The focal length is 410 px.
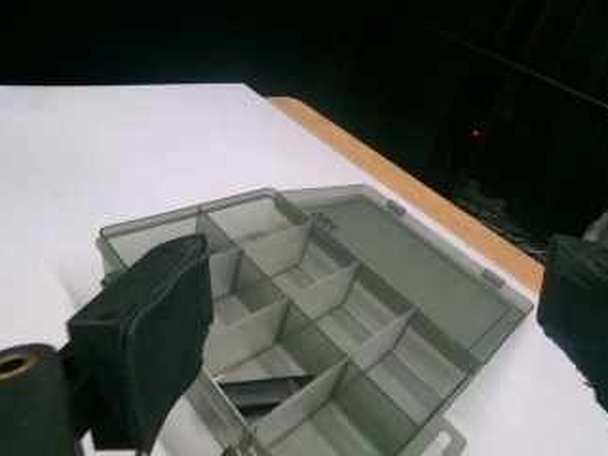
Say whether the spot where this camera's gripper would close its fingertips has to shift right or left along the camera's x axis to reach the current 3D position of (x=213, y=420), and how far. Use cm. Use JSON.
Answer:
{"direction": "left", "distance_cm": 6.1}

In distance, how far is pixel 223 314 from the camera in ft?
0.89

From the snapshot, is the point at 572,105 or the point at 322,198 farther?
the point at 572,105

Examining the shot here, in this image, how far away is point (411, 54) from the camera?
60.96 inches

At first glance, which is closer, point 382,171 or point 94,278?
point 94,278

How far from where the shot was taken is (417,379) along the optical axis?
0.858ft

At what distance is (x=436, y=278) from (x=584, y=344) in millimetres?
281

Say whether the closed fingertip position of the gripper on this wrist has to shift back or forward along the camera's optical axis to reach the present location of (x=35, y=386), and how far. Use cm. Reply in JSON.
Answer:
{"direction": "back", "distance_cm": 5.5}

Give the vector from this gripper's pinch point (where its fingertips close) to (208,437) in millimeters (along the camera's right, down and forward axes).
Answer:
(-65, 97, 96)

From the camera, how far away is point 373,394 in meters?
0.21

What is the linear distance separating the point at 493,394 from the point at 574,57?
1.83 meters

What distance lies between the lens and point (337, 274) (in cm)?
26.4

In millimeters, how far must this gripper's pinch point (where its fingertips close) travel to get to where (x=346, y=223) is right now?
269

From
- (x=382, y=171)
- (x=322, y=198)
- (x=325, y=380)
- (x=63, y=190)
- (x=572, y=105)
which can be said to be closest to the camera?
(x=325, y=380)

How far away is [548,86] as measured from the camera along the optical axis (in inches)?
38.01

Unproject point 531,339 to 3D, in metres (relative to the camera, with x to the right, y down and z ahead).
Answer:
(0.185, 0.091, 0.321)

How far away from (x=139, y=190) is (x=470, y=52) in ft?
3.44

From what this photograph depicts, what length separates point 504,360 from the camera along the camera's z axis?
29.6 cm

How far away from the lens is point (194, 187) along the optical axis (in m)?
0.38

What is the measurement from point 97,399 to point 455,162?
179.1cm

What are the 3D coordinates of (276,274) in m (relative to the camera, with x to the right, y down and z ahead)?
(-0.020, 0.035, 0.309)

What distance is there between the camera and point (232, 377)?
23.7cm

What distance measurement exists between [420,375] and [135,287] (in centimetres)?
23.5

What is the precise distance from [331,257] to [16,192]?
0.768ft

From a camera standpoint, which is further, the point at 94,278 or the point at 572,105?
the point at 572,105

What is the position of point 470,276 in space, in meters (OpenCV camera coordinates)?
(0.150, 0.044, 0.361)

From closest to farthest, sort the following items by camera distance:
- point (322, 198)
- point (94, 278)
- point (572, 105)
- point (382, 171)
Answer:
point (94, 278) < point (322, 198) < point (382, 171) < point (572, 105)
